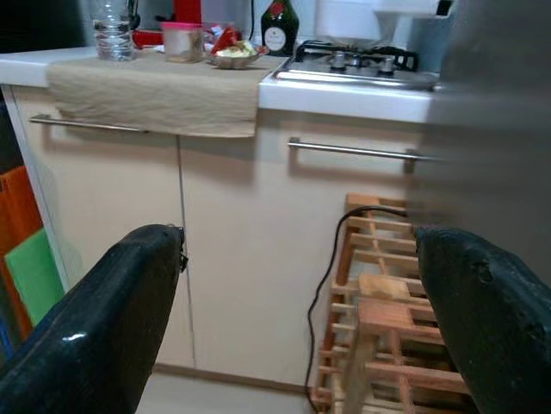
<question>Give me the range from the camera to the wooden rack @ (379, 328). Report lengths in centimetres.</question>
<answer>32.2 centimetres.</answer>
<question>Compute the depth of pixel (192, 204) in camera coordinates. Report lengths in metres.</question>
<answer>0.623 metres.</answer>
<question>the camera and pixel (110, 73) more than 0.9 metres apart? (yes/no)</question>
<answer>No.</answer>
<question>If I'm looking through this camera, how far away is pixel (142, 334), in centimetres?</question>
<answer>7.2 centimetres.</answer>
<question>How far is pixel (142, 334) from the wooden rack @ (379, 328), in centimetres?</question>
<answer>29.2 centimetres.</answer>
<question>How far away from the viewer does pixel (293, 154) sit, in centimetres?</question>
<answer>55.4 centimetres.</answer>
